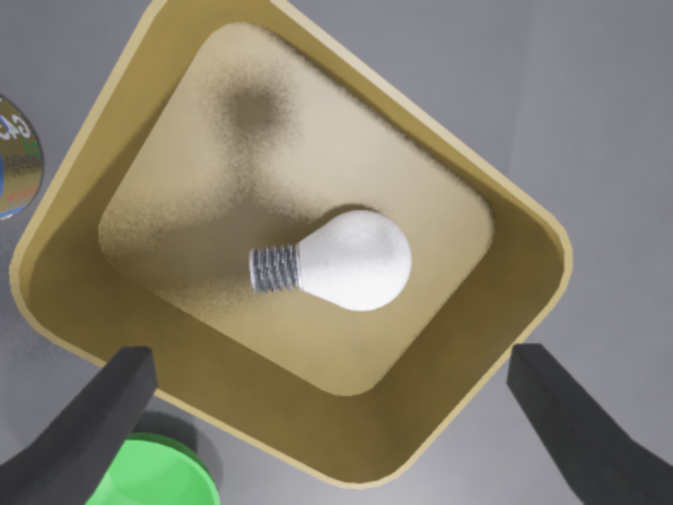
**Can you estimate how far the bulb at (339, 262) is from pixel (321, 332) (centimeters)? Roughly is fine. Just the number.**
8

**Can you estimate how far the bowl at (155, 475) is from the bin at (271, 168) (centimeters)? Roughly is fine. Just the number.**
22

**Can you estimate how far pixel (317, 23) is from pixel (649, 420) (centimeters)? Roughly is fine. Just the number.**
35

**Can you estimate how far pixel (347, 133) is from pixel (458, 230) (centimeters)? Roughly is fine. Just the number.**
9

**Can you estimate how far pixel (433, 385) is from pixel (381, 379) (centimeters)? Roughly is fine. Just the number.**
6

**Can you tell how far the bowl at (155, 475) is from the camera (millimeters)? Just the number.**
300

